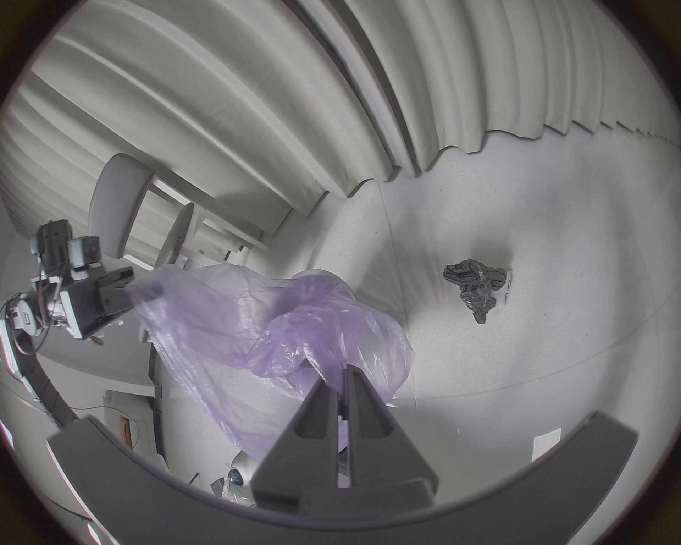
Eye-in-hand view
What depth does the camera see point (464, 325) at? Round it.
0.37 metres
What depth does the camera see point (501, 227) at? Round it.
0.38 metres
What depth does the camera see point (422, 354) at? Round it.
0.40 metres
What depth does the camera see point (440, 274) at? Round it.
0.44 metres
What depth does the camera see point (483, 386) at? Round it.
0.30 metres
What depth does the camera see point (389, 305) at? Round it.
0.49 metres
